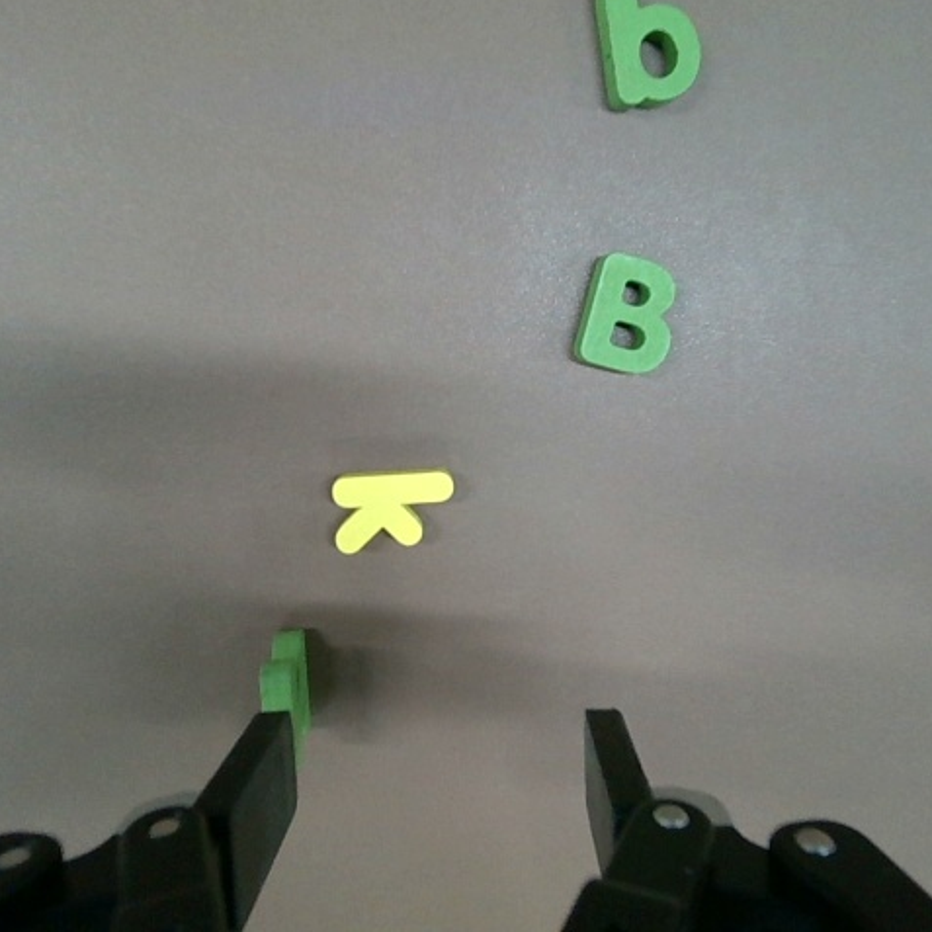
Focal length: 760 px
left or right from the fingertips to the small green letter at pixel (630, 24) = right
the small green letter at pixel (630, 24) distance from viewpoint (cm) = 19.6
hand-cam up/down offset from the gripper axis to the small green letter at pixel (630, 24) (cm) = up: 17.1
